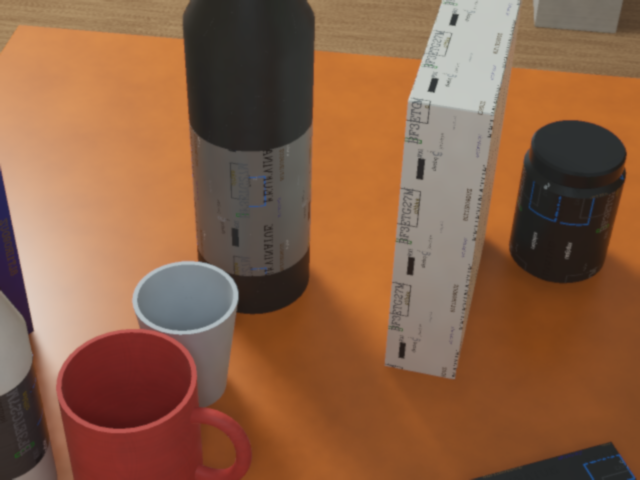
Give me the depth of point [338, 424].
78.4 cm
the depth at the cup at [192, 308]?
79.8 cm
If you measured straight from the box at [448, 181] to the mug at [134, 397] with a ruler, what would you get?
25.3 cm
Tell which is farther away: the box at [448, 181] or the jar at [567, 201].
the jar
